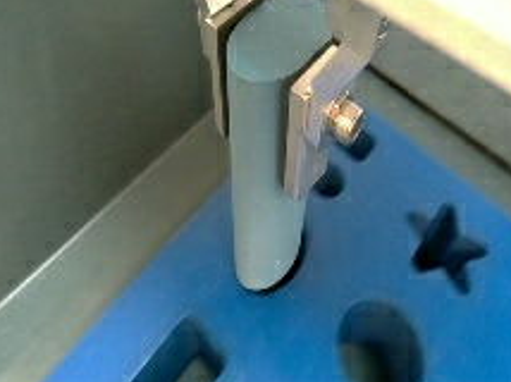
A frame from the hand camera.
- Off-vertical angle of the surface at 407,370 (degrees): 1
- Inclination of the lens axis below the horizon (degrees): 51
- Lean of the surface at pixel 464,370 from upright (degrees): 89
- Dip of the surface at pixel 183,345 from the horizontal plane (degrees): 88
